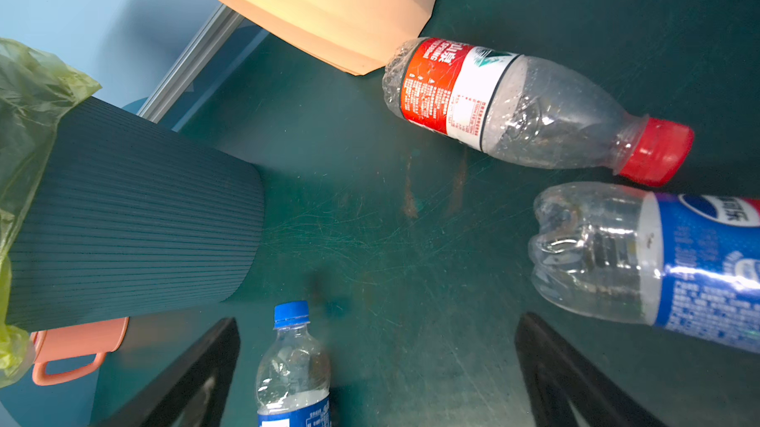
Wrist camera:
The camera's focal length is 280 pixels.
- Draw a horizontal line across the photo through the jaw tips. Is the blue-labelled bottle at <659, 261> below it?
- no
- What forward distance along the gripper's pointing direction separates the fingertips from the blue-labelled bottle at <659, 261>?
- about 0.020 m
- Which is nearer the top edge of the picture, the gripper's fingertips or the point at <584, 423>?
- the gripper's fingertips
